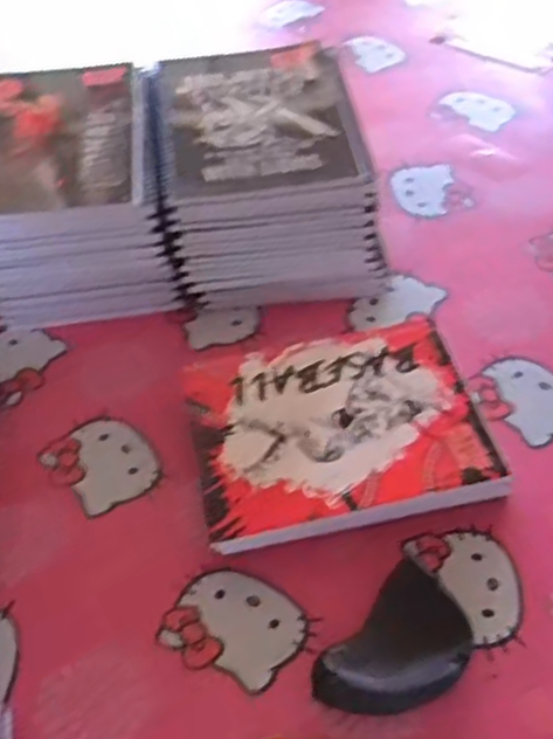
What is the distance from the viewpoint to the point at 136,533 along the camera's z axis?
542mm

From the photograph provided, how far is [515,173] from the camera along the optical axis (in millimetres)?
780

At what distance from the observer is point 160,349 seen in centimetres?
62.8

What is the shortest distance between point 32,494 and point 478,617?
0.315 meters

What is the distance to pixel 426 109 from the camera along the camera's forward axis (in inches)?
33.11

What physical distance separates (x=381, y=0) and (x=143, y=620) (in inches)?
33.48

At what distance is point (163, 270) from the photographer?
63.4cm

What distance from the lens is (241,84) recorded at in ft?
2.208

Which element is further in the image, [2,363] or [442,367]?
[2,363]

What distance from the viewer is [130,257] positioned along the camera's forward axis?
624mm

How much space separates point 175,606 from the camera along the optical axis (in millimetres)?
506

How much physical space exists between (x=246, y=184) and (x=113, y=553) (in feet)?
0.927

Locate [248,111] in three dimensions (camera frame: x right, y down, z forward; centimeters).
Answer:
(-2.3, -20.7, 65.0)

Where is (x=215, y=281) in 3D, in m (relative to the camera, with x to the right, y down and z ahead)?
(-0.049, -0.070, 0.642)

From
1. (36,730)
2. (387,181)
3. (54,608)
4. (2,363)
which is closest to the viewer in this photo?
(36,730)

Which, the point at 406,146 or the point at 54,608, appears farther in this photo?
the point at 406,146

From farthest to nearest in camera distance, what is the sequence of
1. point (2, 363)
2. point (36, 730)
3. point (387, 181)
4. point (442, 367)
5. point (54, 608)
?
point (387, 181) > point (2, 363) > point (442, 367) > point (54, 608) > point (36, 730)

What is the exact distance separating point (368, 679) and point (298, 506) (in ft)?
0.374

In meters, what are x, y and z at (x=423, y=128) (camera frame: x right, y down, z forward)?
(0.149, -0.245, 0.824)

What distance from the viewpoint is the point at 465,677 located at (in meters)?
0.470

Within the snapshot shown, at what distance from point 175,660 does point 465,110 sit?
63.9 centimetres

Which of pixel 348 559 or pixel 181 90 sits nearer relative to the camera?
pixel 348 559

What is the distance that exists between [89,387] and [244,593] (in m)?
0.211
